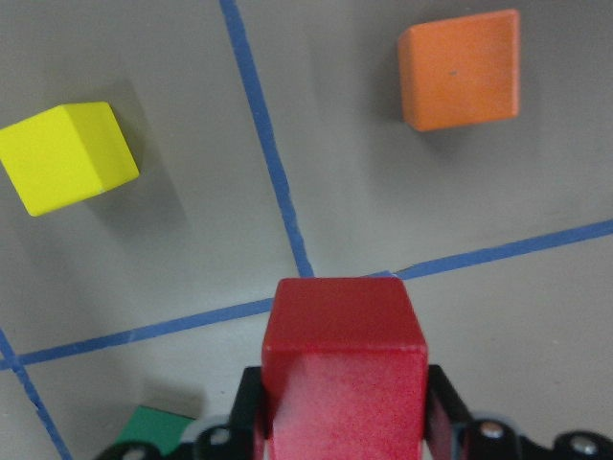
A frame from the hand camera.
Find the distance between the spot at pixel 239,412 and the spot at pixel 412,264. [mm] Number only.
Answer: 195
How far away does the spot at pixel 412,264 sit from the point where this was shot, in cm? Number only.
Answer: 29.5
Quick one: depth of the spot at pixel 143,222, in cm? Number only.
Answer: 30.0
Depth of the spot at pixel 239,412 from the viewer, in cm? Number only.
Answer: 12.4
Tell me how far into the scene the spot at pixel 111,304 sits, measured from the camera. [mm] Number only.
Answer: 322
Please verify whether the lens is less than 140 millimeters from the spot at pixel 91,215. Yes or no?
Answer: No
